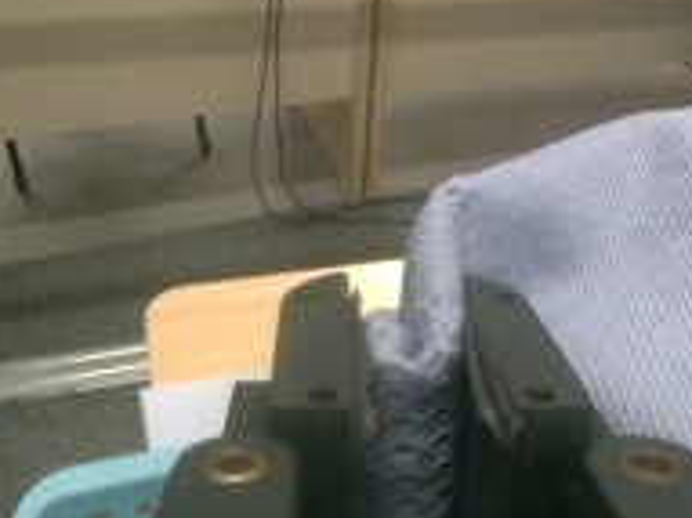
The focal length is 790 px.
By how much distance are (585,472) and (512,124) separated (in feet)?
6.526

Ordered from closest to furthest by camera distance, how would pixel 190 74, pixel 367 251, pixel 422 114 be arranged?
pixel 190 74 < pixel 367 251 < pixel 422 114

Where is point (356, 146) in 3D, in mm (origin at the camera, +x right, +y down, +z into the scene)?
(21, -228, 1625)

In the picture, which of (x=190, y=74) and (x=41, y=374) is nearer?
(x=41, y=374)

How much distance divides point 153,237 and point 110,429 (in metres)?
0.486

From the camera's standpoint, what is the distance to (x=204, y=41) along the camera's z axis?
1352 mm

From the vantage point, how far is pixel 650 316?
0.115 m

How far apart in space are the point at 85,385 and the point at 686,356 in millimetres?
1226

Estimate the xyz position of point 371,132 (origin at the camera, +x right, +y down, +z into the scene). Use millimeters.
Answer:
(50, -255, 1610)

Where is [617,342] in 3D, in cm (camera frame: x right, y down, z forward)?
(3.8, 1.2, 11.1)

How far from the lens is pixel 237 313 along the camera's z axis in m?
0.454

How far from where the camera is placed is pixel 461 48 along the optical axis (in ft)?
5.151

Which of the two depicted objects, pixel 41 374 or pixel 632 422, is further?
pixel 41 374

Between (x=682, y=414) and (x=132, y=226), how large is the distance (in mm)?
1552

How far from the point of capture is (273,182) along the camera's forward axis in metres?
1.720

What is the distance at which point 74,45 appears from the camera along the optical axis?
1.282 meters

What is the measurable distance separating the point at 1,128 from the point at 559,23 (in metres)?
1.079

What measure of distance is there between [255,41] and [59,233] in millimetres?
545

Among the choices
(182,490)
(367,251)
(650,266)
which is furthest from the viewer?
(367,251)

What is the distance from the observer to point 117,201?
1.635 metres

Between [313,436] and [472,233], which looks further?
[472,233]

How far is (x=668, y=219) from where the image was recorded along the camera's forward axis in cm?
13.3

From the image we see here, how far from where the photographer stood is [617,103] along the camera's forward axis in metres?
2.108
